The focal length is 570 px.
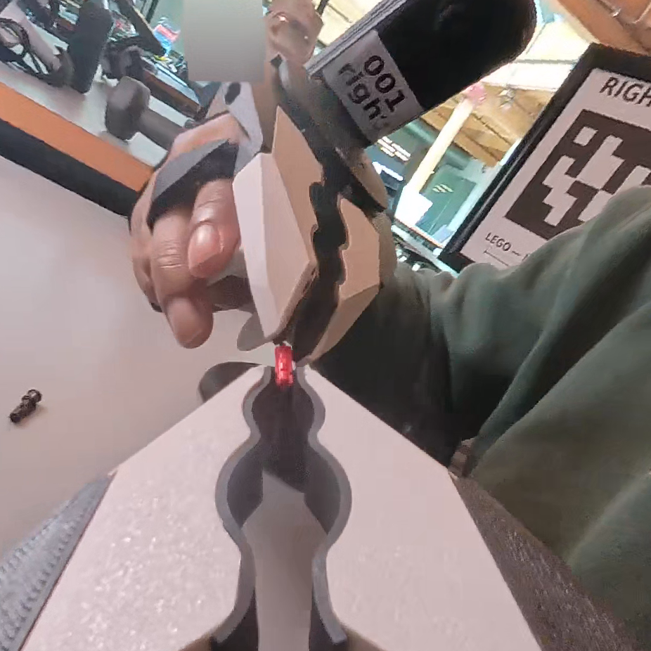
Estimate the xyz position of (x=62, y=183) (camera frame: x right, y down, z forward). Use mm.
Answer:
(-295, -149, 649)

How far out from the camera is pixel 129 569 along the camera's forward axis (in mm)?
72

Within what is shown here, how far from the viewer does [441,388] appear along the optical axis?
47.1cm

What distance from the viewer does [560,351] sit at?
380 millimetres

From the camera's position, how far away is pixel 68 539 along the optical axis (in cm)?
7.6

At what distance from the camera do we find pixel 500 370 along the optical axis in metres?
0.44

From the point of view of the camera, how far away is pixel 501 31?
0.795ft

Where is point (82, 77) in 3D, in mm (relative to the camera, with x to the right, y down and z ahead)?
(-356, -344, 873)

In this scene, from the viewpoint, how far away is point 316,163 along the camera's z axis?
0.722 feet

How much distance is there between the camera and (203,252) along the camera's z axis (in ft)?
0.59

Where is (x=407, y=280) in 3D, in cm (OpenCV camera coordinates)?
(6.4, -3.0, 47.8)

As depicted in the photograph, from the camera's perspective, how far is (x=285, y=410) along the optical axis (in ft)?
0.48
